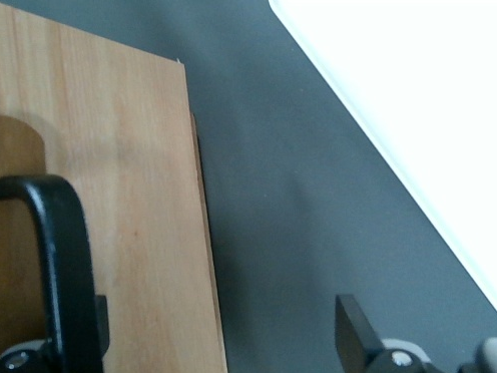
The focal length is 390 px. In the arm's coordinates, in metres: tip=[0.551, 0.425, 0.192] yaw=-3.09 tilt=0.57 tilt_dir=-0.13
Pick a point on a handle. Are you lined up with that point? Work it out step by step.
Handle: pixel (67, 269)
Going straight down, the gripper lands at: (361, 223)
Gap right in the image ≈ -0.010 m
Gap up in the image ≈ 0.027 m (as if seen from straight overhead; perspective puts the point's pixel below the landing spot)
Image right, in the arm's axes = (cos(yaw), sin(yaw)) = (cos(-3.09), sin(-3.09)) = (-0.999, -0.052)
Image up, in the arm's axes = (-sin(yaw), cos(yaw)) = (0.052, -0.999)
Move = gap right × image right + gap up × image up = -0.010 × (-0.999, -0.052) + 0.027 × (0.052, -0.999) = (0.011, -0.026) m
Target = tip + move = (0.551, 0.425) + (0.011, -0.026) = (0.562, 0.399) m
Distance to move = √(0.011² + (-0.026)²) = 0.028 m
Lined up (within 0.02 m)? 0.028 ≥ 0.02, so no
